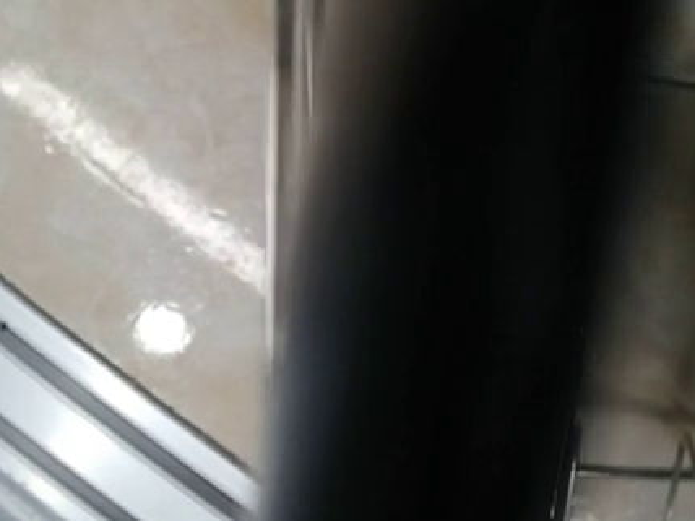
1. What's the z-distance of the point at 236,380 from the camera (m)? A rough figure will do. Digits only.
0.25
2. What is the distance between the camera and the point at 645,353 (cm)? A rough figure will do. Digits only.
24
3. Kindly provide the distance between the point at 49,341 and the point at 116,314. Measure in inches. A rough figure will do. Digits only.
1
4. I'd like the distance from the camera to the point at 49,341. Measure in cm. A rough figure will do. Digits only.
25
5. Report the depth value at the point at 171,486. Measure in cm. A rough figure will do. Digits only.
26
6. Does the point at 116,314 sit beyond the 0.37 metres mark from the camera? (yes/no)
no
